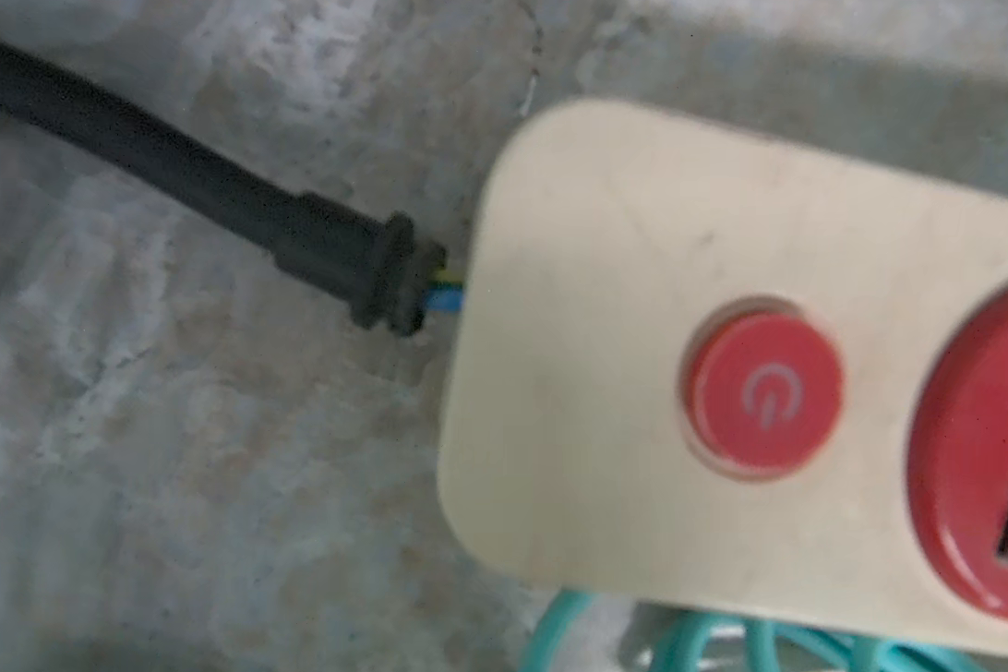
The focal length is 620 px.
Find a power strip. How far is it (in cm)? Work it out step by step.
Location: (831, 391)
Edges: (862, 633), (971, 190)
Span in pixels = √((971 - 862)² + (633 - 190)²) = 456 px
True span ≈ 4.7 cm
Distance from the camera = focal length × true span / span in pixels = 620 × 4.7 / 456 = 6.4 cm
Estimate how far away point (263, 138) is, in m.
0.086
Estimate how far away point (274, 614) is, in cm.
9.5
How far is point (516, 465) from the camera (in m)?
0.066
